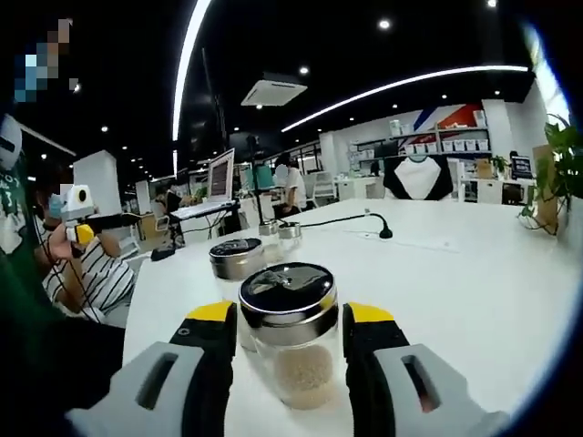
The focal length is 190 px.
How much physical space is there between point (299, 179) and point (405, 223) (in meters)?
1.987

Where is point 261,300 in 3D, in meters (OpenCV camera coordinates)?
(-0.014, 0.042, 0.091)

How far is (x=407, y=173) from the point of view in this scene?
1034 mm

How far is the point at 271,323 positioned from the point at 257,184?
2045mm

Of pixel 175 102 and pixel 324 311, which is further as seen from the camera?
pixel 175 102

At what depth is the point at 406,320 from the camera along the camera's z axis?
0.569 ft

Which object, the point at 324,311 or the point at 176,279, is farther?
the point at 176,279

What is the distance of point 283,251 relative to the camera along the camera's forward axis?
1.218 ft

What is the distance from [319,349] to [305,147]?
658.5cm

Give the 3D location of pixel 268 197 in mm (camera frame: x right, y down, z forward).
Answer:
(-271, -261, 2396)

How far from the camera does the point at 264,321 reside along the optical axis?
0.266 ft

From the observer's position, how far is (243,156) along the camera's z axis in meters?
2.072

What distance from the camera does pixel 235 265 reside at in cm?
15.3

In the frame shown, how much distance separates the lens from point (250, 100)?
9.690ft

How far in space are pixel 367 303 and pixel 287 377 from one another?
176 mm

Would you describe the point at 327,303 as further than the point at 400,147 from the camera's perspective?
No

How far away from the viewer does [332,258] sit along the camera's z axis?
1.301 ft
